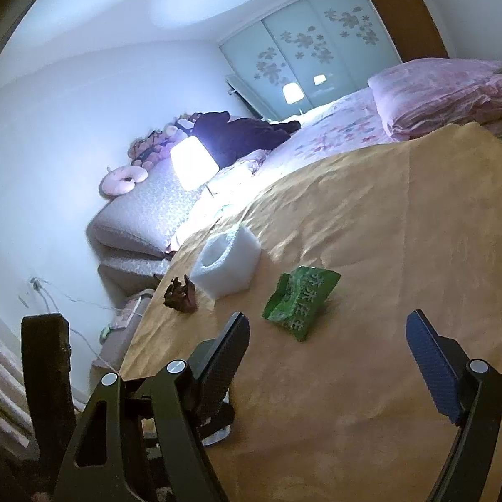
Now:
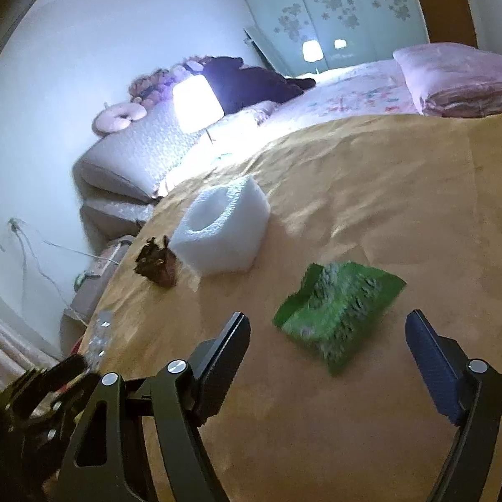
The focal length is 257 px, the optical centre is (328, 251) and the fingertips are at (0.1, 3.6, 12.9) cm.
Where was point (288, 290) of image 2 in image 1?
[271, 293]
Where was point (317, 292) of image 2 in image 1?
[287, 291]
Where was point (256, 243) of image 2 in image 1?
[251, 270]
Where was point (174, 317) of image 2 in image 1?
[197, 331]
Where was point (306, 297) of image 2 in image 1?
[282, 296]
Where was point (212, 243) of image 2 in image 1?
[220, 272]
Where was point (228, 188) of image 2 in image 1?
[227, 234]
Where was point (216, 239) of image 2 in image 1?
[222, 269]
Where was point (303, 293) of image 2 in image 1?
[279, 293]
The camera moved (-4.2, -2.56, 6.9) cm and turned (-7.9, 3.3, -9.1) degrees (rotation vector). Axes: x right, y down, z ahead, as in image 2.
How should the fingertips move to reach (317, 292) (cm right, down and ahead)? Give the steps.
Same point in image 1: (287, 291)
Lens distortion: small
With the camera's turn undone = (287, 291) rotated by (7.9, -3.3, 9.1) degrees = (269, 247)
Shift in x = 269 - 317 = -48 px
Pixels from centre = 269 - 328 = -59 px
Depth = (focal length * move right - pixels from centre * move ahead) / shift = (257 * (-4.2) - (-59) * 6.9) / (-48) = (-1079.4 - (-407.1)) / (-48) = -672.3 / (-48) = 14.0 cm
Right of the camera = (x - centre x) * depth / focal length = (317 - 328) * 14.0 / 257 = -0.6 cm
Down from the camera = (y - centre y) * depth / focal length = (292 - 251) * 14.0 / 257 = 2.2 cm
Offset = (right, down, depth) - fingertips = (-0.6, 2.2, 14.0) - (0.1, 3.6, 12.9) = (-0.7, -1.4, 1.1) cm
Between the fingers? maybe
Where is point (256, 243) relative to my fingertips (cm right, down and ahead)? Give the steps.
Same point in image 1: (251, 270)
Lens distortion: small
With the camera's turn undone = (251, 270) rotated by (7.9, -3.3, 9.1) degrees = (235, 221)
Shift in y = 221 - 243 = -22 px
Pixels from centre = 221 - 251 = -30 px
Depth = (focal length * move down - pixels from centre * move ahead) / shift = (257 * (-2.56) - (-30) * 6.9) / (-22) = (-657.92 - (-207)) / (-22) = -450.92 / (-22) = 20.5 cm
Right of the camera ≈ -5.9 cm
Down from the camera ≈ -0.6 cm
Offset = (right, down, depth) - fingertips = (-5.9, -0.6, 20.5) - (0.1, 3.6, 12.9) = (-6.0, -4.2, 7.6) cm
Between the fingers? no
